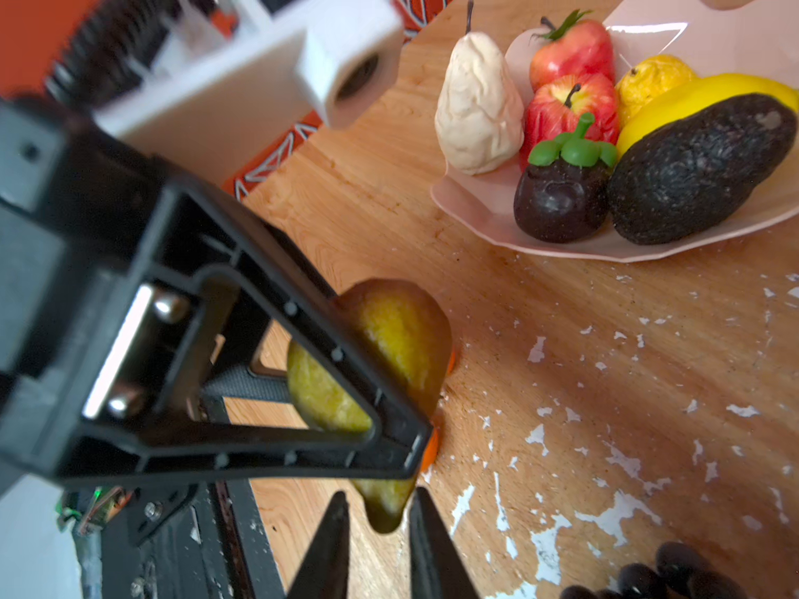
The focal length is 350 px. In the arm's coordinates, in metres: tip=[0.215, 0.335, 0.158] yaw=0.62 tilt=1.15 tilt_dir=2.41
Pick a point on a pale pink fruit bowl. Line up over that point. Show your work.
Pale pink fruit bowl: at (778, 40)
Spot straight below the gripper: (403, 516)
Offset right in the picture ≈ 0.240 m
Offset up in the picture ≈ 0.257 m
Picture right, in the arm's axes = (cos(yaw), sin(yaw)) = (cos(0.62), sin(0.62)) = (0.814, 0.581)
Picture up, in the arm's axes = (-sin(yaw), cos(yaw)) = (-0.581, 0.814)
Move = offset right × picture right + offset up × picture up = 0.240 × (0.814, 0.581) + 0.257 × (-0.581, 0.814) = (0.046, 0.349) m
New position = tip + move = (0.215, 0.335) + (0.046, 0.349) = (0.261, 0.684) m
Distance to move = √(0.046² + 0.349²) = 0.352 m
Lined up already (within 0.02 m)? 0.352 ≥ 0.02, so no
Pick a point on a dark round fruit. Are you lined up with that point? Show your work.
Dark round fruit: at (677, 560)
Spot straight below the gripper: (403, 516)
Offset right in the picture ≈ 0.081 m
Offset up in the picture ≈ -0.006 m
Picture right, in the arm's axes = (cos(yaw), sin(yaw)) = (cos(0.62), sin(0.62)) = (0.814, 0.581)
Picture up, in the arm's axes = (-sin(yaw), cos(yaw)) = (-0.581, 0.814)
Move = offset right × picture right + offset up × picture up = 0.081 × (0.814, 0.581) + (-0.006) × (-0.581, 0.814) = (0.069, 0.042) m
New position = tip + move = (0.215, 0.335) + (0.069, 0.042) = (0.284, 0.377) m
Distance to move = √(0.069² + 0.042²) = 0.081 m
Lined up (within 0.02 m)? 0.081 ≥ 0.02, so no
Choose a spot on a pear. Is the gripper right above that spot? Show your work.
Pear: at (393, 313)
Spot straight below the gripper: (403, 516)
Offset right in the picture ≈ 0.011 m (measured parallel to the ground, though from here the point appears left of the landing spot)
Offset up in the picture ≈ 0.046 m
Picture right, in the arm's axes = (cos(yaw), sin(yaw)) = (cos(0.62), sin(0.62)) = (0.814, 0.581)
Picture up, in the arm's axes = (-sin(yaw), cos(yaw)) = (-0.581, 0.814)
Move = offset right × picture right + offset up × picture up = 0.011 × (0.814, 0.581) + 0.046 × (-0.581, 0.814) = (-0.018, 0.044) m
New position = tip + move = (0.215, 0.335) + (-0.018, 0.044) = (0.197, 0.379) m
Distance to move = √((-0.018)² + 0.044²) = 0.048 m
Lined up (within 0.02 m)? 0.048 ≥ 0.02, so no
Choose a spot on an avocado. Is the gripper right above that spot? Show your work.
Avocado: at (687, 174)
Spot straight below the gripper: (403, 516)
Offset right in the picture ≈ 0.132 m
Offset up in the picture ≈ 0.133 m
Picture right, in the arm's axes = (cos(yaw), sin(yaw)) = (cos(0.62), sin(0.62)) = (0.814, 0.581)
Picture up, in the arm's axes = (-sin(yaw), cos(yaw)) = (-0.581, 0.814)
Move = offset right × picture right + offset up × picture up = 0.132 × (0.814, 0.581) + 0.133 × (-0.581, 0.814) = (0.030, 0.185) m
New position = tip + move = (0.215, 0.335) + (0.030, 0.185) = (0.245, 0.520) m
Distance to move = √(0.030² + 0.185²) = 0.187 m
Lined up (within 0.02 m)? 0.187 ≥ 0.02, so no
